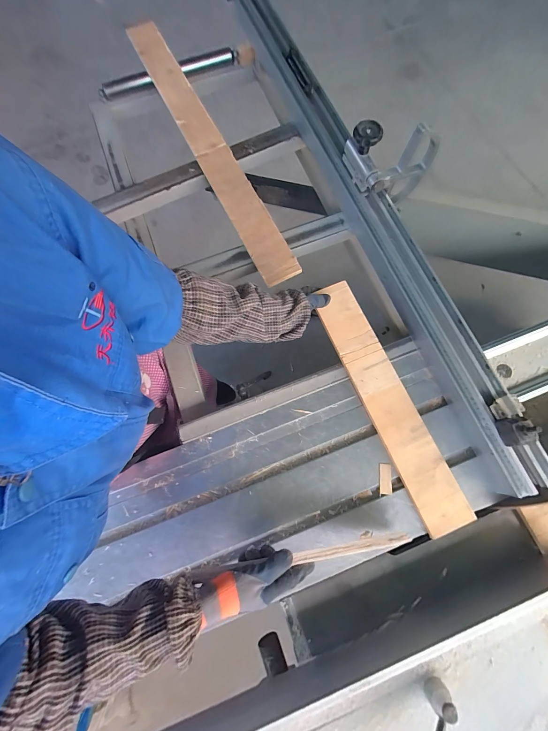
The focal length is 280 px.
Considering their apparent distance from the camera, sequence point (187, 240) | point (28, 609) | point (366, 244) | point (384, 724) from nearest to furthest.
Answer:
point (28, 609) < point (384, 724) < point (366, 244) < point (187, 240)

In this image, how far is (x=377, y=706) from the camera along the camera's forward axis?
0.415 metres

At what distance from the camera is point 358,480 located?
53.9 centimetres

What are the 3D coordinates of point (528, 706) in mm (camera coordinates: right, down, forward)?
(388, 519, 429)

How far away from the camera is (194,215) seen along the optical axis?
146.6 cm

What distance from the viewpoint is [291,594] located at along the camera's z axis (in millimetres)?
492

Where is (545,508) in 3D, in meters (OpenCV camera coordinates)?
(0.488, 0.258, 0.507)

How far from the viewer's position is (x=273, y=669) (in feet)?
1.610

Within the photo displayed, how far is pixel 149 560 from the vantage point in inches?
20.09

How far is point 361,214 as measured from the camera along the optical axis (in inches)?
24.93

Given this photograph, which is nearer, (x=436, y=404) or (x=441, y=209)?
(x=436, y=404)

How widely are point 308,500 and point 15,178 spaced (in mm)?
562

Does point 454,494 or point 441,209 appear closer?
point 454,494

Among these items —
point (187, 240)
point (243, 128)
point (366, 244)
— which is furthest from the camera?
point (187, 240)

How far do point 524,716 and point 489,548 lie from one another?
8.57 inches

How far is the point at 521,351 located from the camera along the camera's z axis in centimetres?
69.6

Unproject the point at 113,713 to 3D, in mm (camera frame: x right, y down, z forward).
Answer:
(-591, 1279, 1036)

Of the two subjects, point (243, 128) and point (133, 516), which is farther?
point (243, 128)

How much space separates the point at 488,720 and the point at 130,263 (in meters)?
0.784

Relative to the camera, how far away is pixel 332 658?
45.9cm

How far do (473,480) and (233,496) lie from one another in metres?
0.459

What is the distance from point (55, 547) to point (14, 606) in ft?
0.126

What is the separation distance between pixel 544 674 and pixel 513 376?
0.537 meters
